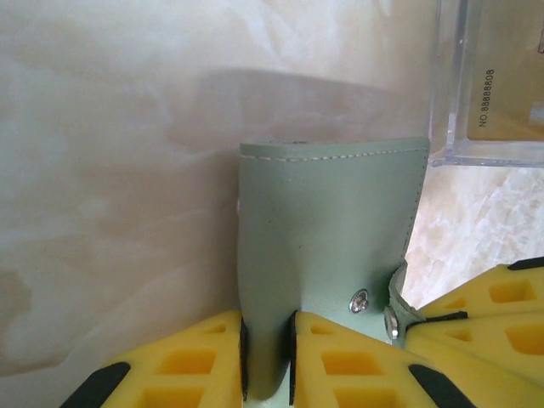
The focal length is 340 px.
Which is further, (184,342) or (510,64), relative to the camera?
(510,64)

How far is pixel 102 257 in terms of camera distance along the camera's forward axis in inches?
2.81

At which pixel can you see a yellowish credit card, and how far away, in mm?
[510, 76], 141 mm

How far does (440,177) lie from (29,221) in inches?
6.80

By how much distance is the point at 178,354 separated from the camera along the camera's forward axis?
7.0cm

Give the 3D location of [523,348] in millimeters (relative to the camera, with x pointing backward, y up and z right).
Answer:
(-81, -34, 63)

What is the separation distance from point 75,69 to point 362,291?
96 millimetres

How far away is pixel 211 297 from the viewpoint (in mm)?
93

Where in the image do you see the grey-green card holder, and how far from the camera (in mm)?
(331, 255), 90 mm

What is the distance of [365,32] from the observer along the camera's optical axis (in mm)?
106

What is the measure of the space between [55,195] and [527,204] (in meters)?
0.372

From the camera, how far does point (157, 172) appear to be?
2.93 inches

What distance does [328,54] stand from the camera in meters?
0.098

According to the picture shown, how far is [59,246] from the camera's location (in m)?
0.065

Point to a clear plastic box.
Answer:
(450,102)

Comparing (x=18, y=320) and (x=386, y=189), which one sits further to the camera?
(x=386, y=189)

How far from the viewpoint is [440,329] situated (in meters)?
0.088

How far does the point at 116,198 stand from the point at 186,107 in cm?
2.5

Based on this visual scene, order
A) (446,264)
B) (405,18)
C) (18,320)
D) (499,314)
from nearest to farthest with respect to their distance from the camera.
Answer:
(18,320), (499,314), (405,18), (446,264)

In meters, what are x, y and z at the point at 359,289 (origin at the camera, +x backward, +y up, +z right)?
(-0.105, -0.026, 0.029)
